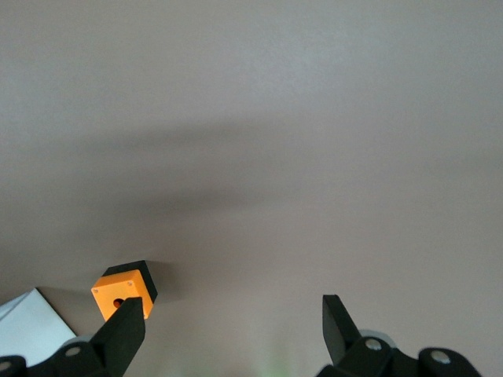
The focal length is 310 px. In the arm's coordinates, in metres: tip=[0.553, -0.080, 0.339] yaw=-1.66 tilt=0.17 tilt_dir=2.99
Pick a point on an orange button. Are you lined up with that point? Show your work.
Orange button: at (114, 288)
Spot straight below the gripper: (246, 165)
Error right in the image ≈ -0.219 m
Error up in the image ≈ -0.188 m
Image right, in the arm's axes = (cos(yaw), sin(yaw)) = (cos(-1.66), sin(-1.66)) = (-0.089, -0.996)
Image up, in the arm's axes = (-sin(yaw), cos(yaw)) = (0.996, -0.089)
Move = error right × image right + error up × image up = -0.219 × (-0.089, -0.996) + (-0.188) × (0.996, -0.089) = (-0.168, 0.235) m
Goal = tip + move = (0.553, -0.080) + (-0.168, 0.235) = (0.385, 0.155) m
Distance to move = √((-0.168)² + 0.235²) = 0.289 m
Lined up (within 0.02 m)? 0.289 ≥ 0.02, so no
